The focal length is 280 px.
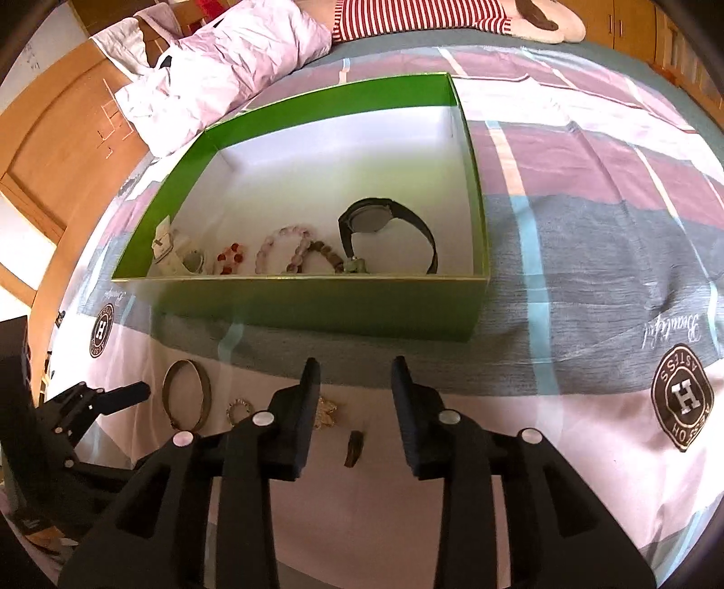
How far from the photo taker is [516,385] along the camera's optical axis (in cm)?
12.9

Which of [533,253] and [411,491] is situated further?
[533,253]

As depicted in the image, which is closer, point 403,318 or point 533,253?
point 403,318

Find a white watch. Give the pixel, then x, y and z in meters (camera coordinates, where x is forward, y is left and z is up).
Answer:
[174,256], at (0.184, 0.143, 0.031)

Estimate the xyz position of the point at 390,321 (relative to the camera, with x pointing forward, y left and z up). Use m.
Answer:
(0.137, -0.017, -0.013)

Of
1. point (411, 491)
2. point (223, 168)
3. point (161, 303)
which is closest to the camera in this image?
point (411, 491)

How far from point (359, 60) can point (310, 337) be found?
0.57m

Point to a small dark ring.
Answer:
(354, 449)

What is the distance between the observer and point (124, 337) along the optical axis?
23.9 centimetres

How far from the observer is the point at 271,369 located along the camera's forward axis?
0.17m

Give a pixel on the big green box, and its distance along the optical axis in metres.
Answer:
[317,308], 0.138 metres

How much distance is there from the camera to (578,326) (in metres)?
0.13

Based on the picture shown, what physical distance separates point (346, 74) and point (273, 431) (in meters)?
0.55

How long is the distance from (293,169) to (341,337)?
0.20 m

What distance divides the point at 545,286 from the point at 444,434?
0.434 ft

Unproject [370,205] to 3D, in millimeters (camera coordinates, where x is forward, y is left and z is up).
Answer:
(172, -9, 58)

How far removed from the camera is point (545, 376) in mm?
125

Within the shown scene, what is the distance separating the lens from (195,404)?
177 millimetres

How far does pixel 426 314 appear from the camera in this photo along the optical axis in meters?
0.12

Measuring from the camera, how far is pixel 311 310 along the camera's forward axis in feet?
0.46

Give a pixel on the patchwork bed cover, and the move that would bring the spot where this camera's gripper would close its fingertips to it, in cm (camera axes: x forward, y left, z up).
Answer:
(588, 254), offset (1.7, -16.4, 6.6)

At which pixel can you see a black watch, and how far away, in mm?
(389, 227), 197 mm
